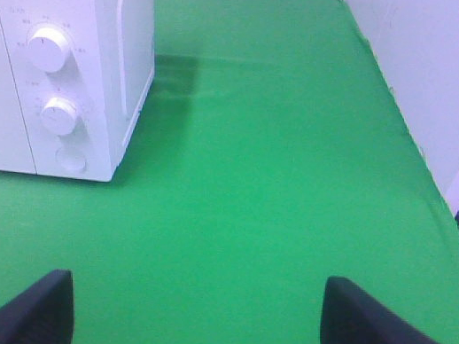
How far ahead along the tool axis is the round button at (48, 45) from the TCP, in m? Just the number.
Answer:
0.341
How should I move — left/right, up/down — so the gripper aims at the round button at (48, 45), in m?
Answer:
0.138 left and 0.048 up
